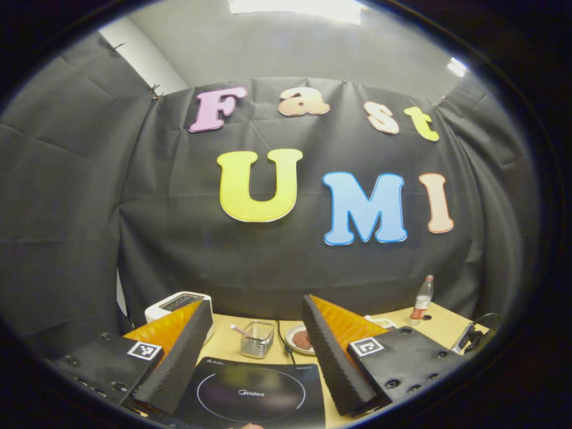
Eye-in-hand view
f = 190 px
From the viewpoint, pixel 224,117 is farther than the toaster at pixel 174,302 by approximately 16.0 inches.
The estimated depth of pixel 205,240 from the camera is 27.2 inches.
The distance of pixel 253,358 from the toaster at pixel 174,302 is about 11.7 inches.
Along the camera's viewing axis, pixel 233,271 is 26.6 inches out.
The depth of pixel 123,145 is 25.3 inches.
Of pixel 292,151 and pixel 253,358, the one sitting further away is pixel 292,151.
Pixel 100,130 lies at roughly 18.6 inches from the camera.
